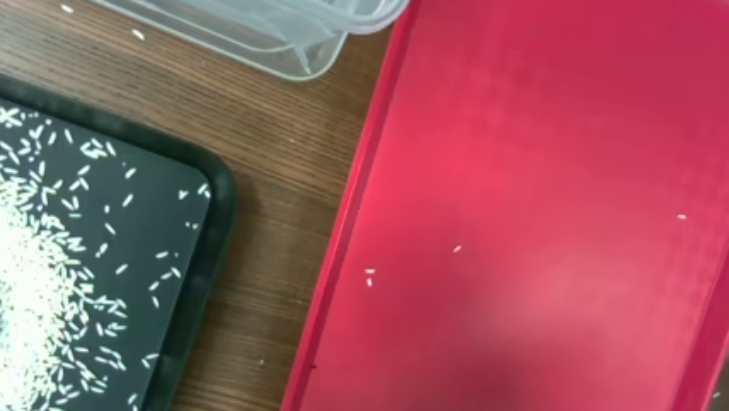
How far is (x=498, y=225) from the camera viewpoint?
1.118 ft

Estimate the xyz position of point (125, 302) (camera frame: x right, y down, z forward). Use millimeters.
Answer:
(-125, 50, 278)

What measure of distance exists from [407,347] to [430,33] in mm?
181

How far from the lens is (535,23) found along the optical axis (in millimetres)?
337

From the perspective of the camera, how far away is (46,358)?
0.876 feet

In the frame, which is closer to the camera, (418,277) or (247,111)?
(247,111)

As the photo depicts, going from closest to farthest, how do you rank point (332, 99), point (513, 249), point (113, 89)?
1. point (113, 89)
2. point (332, 99)
3. point (513, 249)

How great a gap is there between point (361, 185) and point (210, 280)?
0.097 metres

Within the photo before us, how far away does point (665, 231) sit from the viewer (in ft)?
1.251

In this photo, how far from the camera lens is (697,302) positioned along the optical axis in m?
0.397

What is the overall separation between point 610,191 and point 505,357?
0.413 feet

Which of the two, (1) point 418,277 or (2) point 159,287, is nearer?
(2) point 159,287

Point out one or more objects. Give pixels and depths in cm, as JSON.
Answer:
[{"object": "black rectangular tray", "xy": [200, 212], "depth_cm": 28.6}, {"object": "wooden bench", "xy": [275, 227], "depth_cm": 30.2}]

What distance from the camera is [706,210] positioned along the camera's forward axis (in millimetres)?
391

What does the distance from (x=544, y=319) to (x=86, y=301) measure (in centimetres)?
27.3

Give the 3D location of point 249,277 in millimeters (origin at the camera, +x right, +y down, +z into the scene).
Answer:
(-64, 39, 300)

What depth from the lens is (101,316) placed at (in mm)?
274

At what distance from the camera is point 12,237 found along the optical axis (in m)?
0.259
